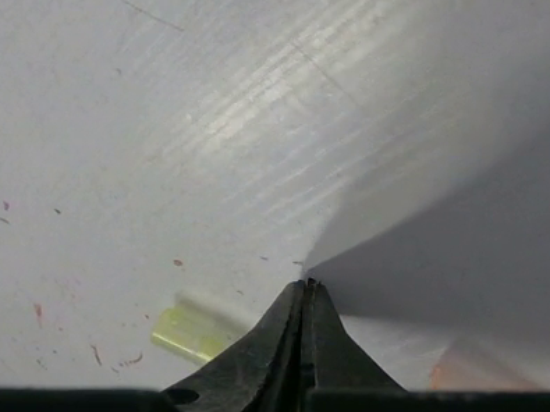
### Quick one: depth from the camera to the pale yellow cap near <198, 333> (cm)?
17.5 cm

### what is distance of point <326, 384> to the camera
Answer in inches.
3.1 in

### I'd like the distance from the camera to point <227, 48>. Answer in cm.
13.3 cm

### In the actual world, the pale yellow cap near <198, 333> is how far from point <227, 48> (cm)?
9.0 cm

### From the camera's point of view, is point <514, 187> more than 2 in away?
yes

